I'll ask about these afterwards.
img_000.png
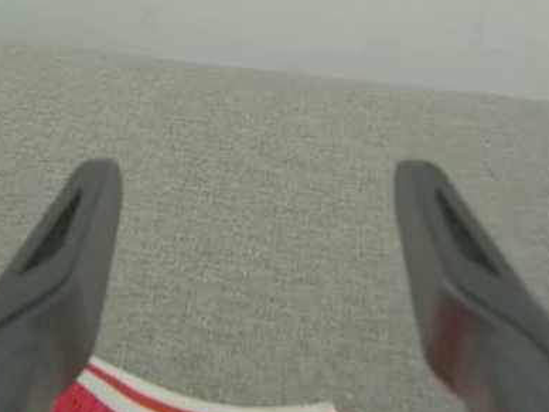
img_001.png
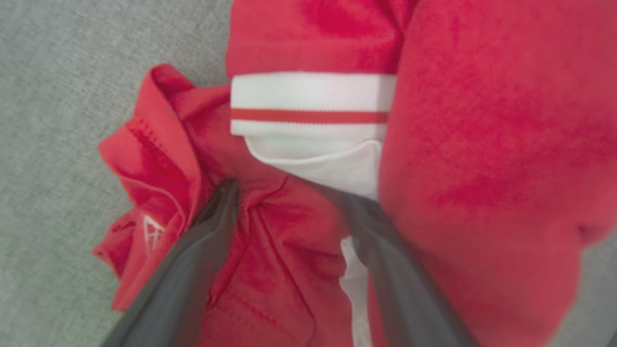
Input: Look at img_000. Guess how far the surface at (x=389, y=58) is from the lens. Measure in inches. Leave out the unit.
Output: 22.9
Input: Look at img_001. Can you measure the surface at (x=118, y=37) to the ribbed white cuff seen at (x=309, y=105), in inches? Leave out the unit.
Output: 2.9
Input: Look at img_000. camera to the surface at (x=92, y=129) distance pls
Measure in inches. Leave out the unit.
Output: 12.4
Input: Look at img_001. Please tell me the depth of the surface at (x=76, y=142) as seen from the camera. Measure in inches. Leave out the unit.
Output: 3.6
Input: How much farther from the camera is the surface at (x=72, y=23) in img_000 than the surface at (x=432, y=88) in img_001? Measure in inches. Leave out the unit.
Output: 20.5
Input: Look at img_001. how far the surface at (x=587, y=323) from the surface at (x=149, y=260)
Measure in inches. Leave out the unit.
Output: 8.8
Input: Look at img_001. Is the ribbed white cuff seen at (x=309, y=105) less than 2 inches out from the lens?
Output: no
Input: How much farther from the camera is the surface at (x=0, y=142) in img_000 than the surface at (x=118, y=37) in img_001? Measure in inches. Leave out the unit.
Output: 8.3
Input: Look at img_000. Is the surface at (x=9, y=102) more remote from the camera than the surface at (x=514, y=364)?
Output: yes
